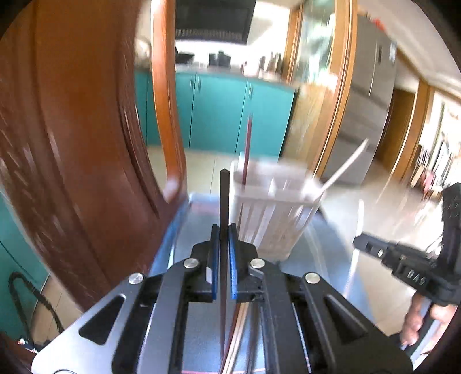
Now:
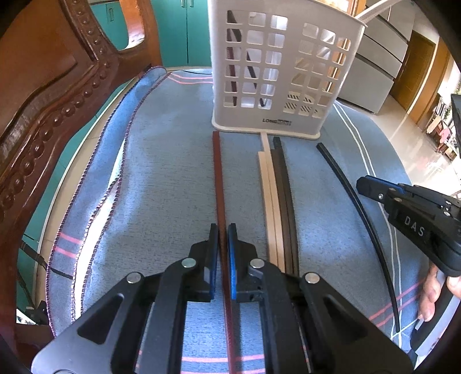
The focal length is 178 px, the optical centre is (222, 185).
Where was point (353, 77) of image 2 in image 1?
[337, 160]
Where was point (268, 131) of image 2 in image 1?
hidden
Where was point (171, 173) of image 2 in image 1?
hidden
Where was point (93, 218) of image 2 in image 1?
hidden
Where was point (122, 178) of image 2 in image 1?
hidden
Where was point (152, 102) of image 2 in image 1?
[186, 233]
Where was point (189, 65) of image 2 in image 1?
[193, 153]
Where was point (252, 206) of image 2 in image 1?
hidden
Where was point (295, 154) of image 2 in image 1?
hidden
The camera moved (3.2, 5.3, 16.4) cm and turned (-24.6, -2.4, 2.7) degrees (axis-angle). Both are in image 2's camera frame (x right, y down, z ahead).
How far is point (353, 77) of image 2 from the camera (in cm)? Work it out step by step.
Same point in image 1: (337, 160)
Lens distortion: too large to triangulate
Depth ≈ 92.2 cm
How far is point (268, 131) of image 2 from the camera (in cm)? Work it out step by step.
Same point in image 1: hidden, so can't triangulate
Depth ≈ 19.6 cm
